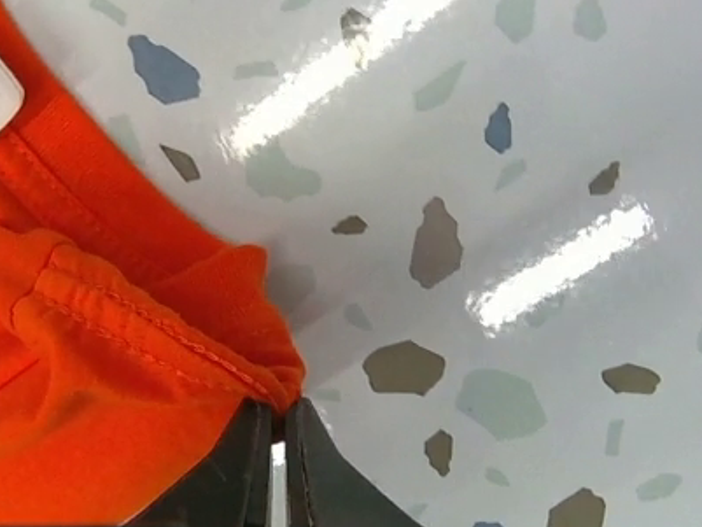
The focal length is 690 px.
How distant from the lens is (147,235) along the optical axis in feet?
0.592

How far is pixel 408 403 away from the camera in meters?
0.188

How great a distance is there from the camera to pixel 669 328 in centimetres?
17.9

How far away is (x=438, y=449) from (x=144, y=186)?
0.351 ft

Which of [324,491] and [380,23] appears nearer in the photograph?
[324,491]

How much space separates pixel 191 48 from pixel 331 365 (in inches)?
3.53

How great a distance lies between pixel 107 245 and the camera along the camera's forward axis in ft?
0.587

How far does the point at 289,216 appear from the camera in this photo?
181mm

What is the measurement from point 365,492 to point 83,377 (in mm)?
103

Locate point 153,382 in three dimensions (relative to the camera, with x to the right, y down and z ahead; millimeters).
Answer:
(-51, 30, 171)

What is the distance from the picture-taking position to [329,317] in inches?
7.30

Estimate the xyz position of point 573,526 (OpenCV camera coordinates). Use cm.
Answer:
(6.2, 7.3, 19.1)

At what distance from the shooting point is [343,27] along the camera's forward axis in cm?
17.2

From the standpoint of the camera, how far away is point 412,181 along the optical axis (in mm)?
177

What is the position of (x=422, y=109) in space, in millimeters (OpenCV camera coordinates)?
(17, -37, 174)

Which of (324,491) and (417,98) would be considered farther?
(417,98)

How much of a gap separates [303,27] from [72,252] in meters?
0.080

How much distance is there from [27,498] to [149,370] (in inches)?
2.59

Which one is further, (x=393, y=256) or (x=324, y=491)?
(x=393, y=256)

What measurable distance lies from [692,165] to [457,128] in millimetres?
55

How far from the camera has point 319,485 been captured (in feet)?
0.299
